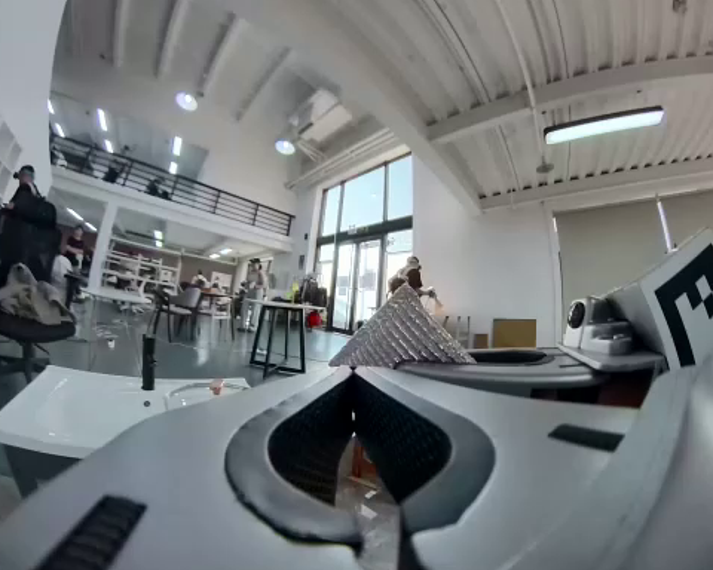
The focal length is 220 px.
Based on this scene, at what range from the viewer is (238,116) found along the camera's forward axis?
5092 mm

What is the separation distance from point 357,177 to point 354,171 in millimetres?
198

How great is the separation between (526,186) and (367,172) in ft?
13.31

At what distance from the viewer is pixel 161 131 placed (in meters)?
3.91

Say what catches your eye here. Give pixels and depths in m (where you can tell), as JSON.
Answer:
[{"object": "faucet", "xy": [149, 361]}, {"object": "lid", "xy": [199, 391], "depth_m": 0.636}]

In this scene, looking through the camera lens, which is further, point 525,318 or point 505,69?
point 525,318

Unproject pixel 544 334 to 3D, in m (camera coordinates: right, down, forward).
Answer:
(2.575, 0.766, 2.606)

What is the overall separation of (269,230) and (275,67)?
4558 mm

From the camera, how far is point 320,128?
484.5cm

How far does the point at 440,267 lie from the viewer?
3.77 metres

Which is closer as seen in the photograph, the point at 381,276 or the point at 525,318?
the point at 525,318

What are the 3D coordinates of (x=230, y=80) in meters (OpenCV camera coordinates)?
(-3.223, -5.077, 3.795)

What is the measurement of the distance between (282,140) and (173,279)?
15.983ft

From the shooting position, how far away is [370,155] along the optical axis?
16.706 feet

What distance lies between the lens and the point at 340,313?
5.68 meters

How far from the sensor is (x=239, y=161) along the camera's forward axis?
18.631ft

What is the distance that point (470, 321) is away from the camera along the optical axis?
3.09 m

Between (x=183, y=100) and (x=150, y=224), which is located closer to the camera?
(x=183, y=100)
